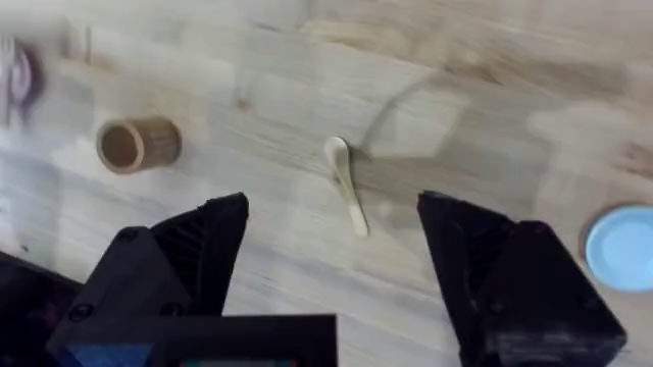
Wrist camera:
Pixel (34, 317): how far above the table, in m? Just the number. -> 0.020
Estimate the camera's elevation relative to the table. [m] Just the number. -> 0.386
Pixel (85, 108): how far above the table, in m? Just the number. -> 0.000
